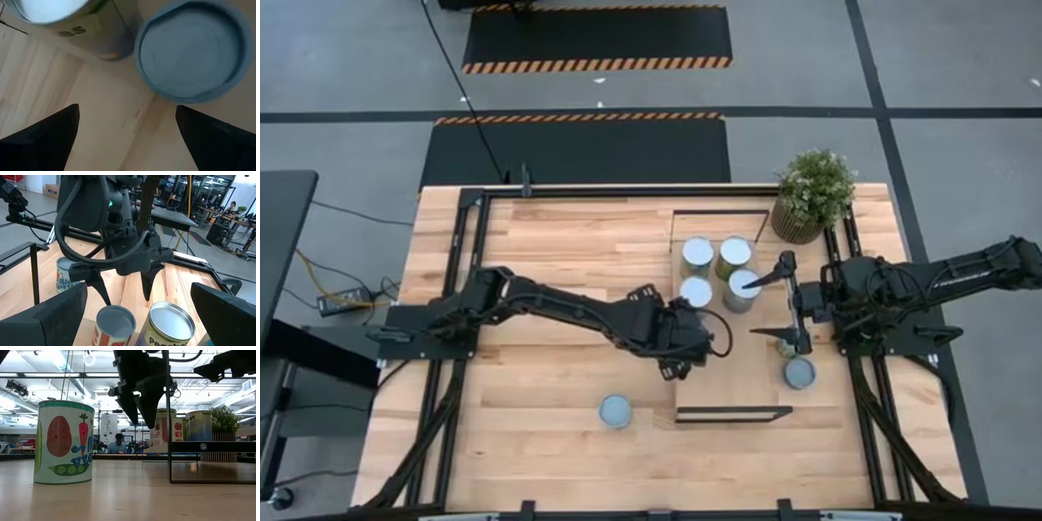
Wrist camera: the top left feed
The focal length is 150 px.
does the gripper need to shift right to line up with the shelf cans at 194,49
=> yes
